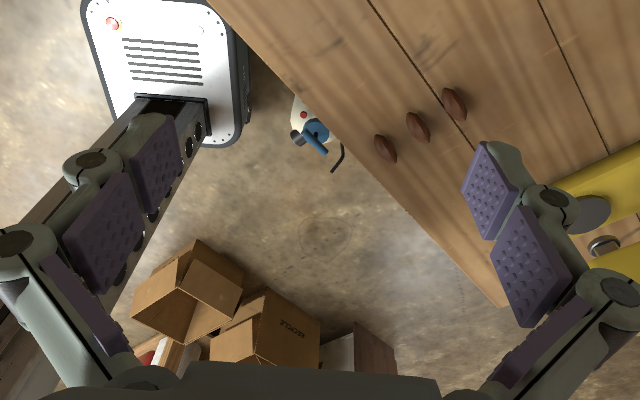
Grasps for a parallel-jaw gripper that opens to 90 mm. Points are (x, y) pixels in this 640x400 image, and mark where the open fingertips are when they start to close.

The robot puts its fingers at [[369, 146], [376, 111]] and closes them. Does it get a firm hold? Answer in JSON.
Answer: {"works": false, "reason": "slips"}

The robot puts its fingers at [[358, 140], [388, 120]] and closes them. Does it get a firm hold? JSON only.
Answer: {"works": false, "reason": "misses"}

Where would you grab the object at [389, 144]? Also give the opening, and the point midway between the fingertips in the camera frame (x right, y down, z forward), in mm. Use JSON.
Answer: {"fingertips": [[370, 154], [400, 137]], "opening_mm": 42, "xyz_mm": [78, -65, 453]}

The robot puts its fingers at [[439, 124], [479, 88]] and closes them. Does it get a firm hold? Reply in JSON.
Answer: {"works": true}

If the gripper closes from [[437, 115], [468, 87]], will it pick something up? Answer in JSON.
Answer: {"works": true}

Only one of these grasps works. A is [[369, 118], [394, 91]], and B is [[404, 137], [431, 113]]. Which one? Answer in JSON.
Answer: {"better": "B", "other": "misses"}

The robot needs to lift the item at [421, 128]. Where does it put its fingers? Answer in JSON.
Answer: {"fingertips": [[404, 137], [432, 112]]}

